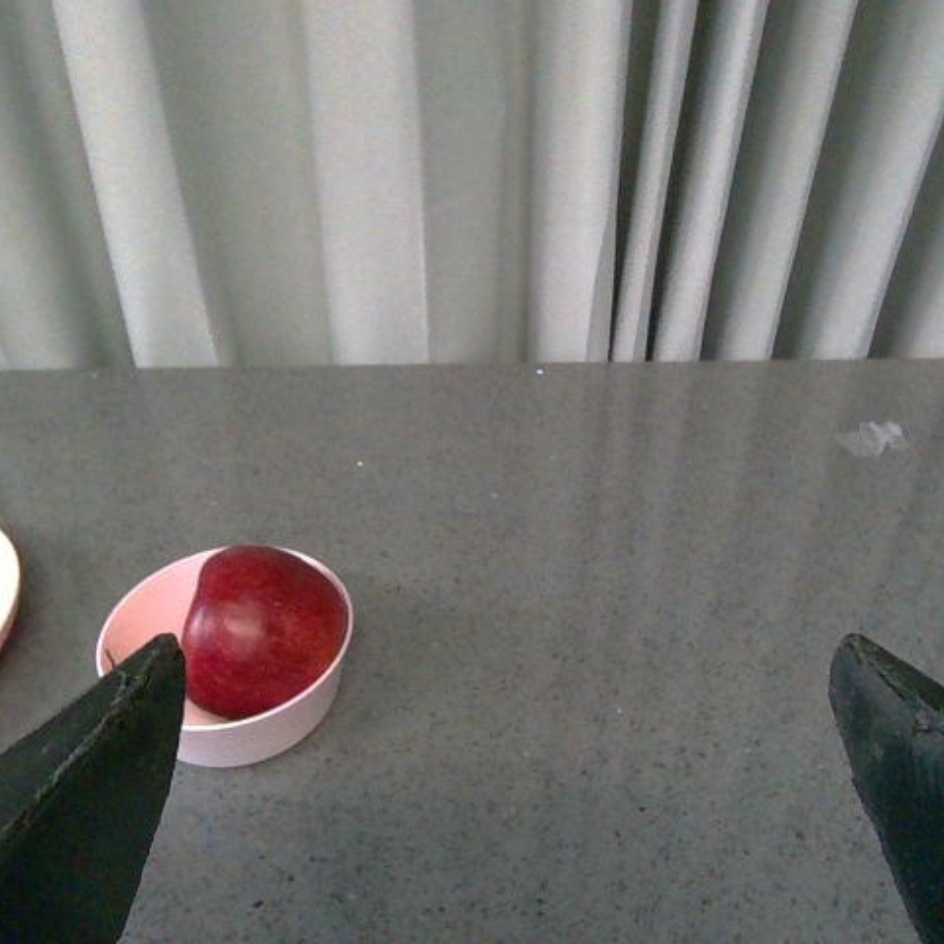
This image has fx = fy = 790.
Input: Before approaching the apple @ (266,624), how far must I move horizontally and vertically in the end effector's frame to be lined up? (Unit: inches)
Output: Go 3 in to the left and 6 in down.
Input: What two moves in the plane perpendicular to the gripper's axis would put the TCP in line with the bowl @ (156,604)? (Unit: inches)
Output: In the end effector's frame, pointing the fingers straight at the bowl @ (156,604) calls for a shift of 6 in to the left and 8 in down.
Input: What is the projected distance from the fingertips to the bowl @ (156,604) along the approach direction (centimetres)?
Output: Roughly 25 cm.
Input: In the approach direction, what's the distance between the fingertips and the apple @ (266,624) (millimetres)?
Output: The apple @ (266,624) is 193 mm ahead.
